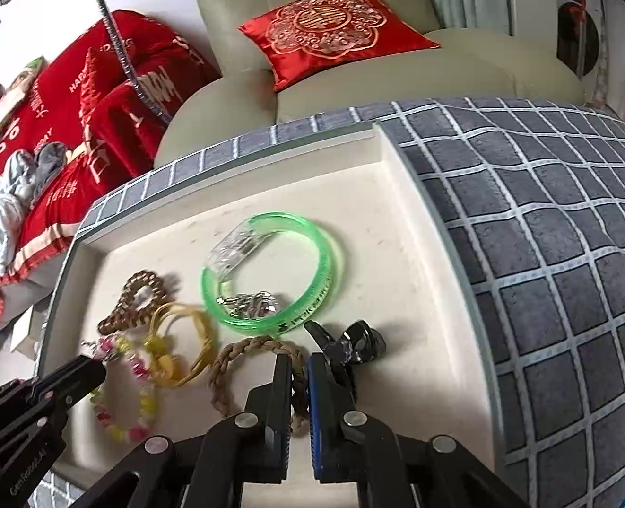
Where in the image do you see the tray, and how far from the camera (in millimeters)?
[399,232], 161 millimeters

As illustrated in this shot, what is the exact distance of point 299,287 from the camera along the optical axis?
0.512 ft

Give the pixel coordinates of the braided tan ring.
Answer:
(245, 346)

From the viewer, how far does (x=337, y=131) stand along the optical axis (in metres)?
0.182

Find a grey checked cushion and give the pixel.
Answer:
(564,250)

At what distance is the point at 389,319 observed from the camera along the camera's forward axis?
0.441 ft

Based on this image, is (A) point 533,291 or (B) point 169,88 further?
(B) point 169,88

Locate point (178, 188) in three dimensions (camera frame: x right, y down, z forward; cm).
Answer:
(-10.0, -5.2, 20.0)

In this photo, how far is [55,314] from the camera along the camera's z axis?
174mm

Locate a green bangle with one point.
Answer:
[272, 275]

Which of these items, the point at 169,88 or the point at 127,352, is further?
the point at 169,88

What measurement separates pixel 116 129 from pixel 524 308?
813 mm

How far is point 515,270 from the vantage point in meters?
0.131

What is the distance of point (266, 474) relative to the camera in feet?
0.179

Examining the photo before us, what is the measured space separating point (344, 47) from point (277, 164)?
0.554 m

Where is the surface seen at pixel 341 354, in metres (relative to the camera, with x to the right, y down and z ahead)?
(0.013, 0.043, 0.120)

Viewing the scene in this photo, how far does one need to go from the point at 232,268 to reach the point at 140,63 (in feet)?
3.701

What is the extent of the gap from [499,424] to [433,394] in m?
0.040

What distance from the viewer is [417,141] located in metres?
0.206

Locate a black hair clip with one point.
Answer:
[351, 345]

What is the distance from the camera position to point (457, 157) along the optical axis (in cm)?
18.7

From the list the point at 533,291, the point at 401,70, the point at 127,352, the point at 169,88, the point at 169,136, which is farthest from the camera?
the point at 169,88
